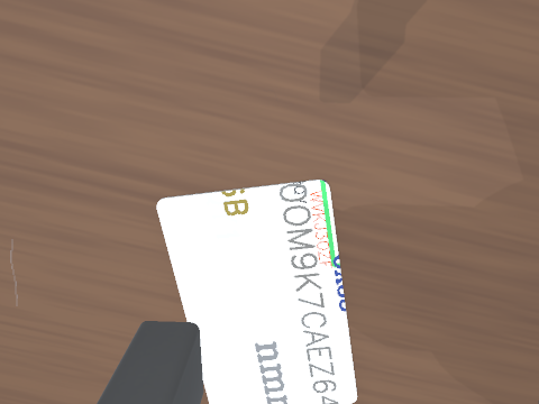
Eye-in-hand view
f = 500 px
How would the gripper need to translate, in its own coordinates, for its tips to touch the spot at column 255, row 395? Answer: 3.0 cm to the left, 7.9 cm down and 7.9 cm forward
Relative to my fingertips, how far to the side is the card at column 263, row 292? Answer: 2.6 cm to the left
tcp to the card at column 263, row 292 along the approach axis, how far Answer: approximately 7.9 cm
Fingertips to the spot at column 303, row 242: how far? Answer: approximately 8.2 cm
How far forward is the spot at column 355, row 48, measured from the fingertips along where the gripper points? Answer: approximately 7.9 cm
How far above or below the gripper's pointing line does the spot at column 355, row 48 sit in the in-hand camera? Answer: 4.1 cm up
